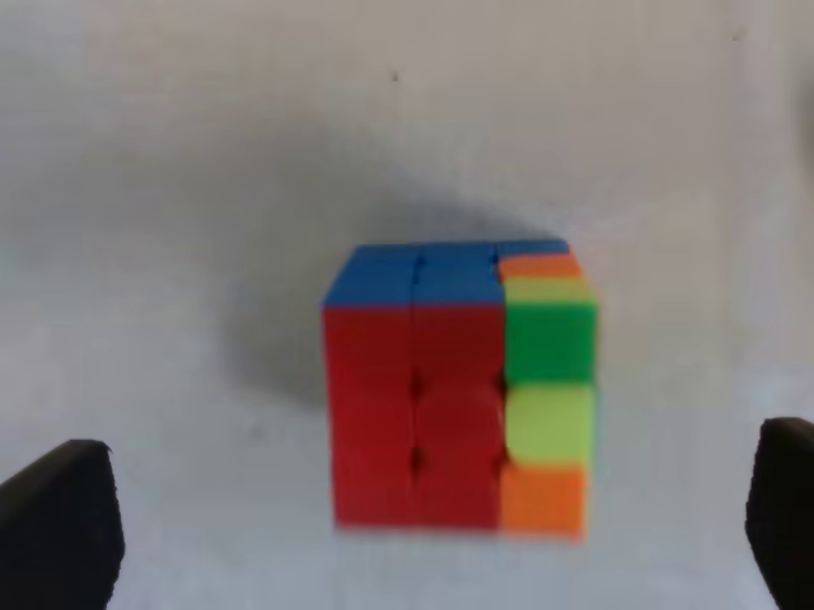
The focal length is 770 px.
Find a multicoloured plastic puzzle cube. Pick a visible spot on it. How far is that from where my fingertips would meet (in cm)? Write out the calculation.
Where the fingertips would meet: at (434, 486), depth: about 12.0 cm
Multicoloured plastic puzzle cube: at (462, 343), depth: about 14.7 cm
Ahead = object depth - fingertip depth = 14.7 - 12.0 = 2.7 cm
Right of the fingertips: about 0.6 cm
Down from the fingertips: about -2.1 cm
Total distance = sqrt(ahead^2 + right^2 + down^2) = sqrt(2.7^2 + 0.6^2 + (-2.1)^2) = 3.5 cm
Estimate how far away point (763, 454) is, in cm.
11.6
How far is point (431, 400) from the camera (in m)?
0.152
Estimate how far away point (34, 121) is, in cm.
19.2
